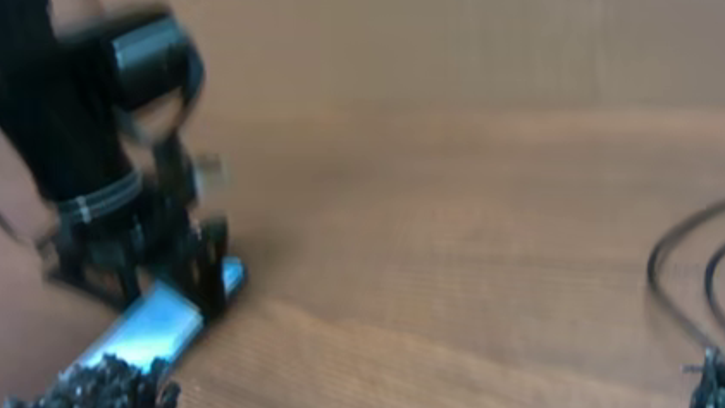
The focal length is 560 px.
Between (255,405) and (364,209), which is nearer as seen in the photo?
(255,405)

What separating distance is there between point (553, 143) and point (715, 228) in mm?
193

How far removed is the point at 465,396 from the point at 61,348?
0.33 metres

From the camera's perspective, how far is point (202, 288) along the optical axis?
1.440ft

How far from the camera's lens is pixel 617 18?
1.762 feet

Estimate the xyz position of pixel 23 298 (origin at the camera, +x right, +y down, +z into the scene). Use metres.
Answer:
(-0.312, 0.087, 0.557)

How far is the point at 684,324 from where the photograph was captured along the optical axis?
325 millimetres

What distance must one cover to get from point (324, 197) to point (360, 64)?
247 mm

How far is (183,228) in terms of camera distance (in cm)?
41.8

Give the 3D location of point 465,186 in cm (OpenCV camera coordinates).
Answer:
(9.9, -1.6, 52.3)

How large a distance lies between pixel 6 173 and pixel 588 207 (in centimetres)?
82.4

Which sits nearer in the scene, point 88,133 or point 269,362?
point 88,133

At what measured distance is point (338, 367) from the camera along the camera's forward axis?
0.38 m

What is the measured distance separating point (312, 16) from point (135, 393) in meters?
0.71

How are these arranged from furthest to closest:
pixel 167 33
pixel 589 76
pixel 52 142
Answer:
pixel 589 76 > pixel 167 33 > pixel 52 142

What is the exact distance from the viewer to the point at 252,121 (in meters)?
0.81

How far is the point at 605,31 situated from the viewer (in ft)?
1.80

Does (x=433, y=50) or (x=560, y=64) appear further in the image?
(x=433, y=50)

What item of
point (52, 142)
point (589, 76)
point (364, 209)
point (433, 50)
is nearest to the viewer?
point (52, 142)

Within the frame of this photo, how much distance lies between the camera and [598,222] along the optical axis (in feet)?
1.40

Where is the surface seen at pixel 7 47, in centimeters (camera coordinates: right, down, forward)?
(-19.4, -8.7, 32.7)

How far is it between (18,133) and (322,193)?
0.919 ft

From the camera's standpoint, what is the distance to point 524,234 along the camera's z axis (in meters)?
0.44
